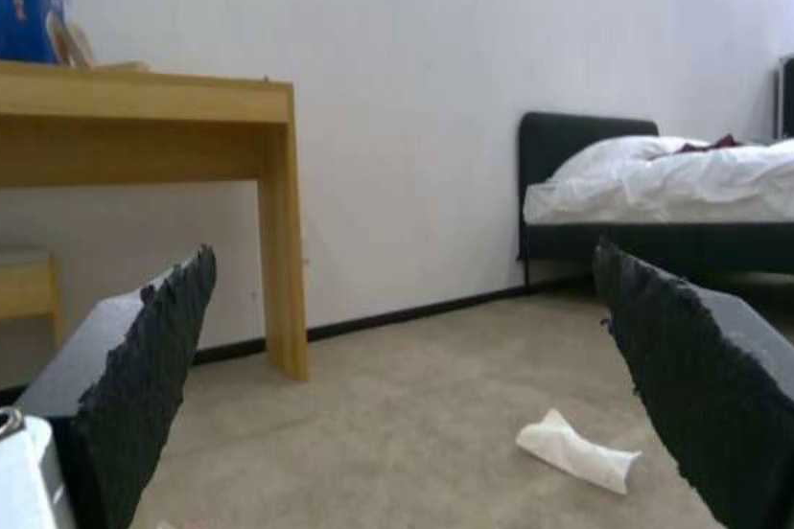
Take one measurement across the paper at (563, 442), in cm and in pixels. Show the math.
Actual size ≈ 21.9 cm
Endpoints: (529, 425), (627, 474)
Apparent size = sqrt((627 - 529)^2 + (474 - 425)^2) = 110 px
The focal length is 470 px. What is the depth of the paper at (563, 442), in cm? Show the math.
Distance = focal length * actual size / apparent size = 470 * 21.9 / 110 = 93.6 cm
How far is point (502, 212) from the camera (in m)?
2.695
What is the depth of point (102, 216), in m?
1.735
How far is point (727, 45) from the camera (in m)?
3.945
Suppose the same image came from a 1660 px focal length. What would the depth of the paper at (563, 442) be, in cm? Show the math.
Distance = focal length * actual size / apparent size = 1660 * 21.9 / 110 = 330.5 cm
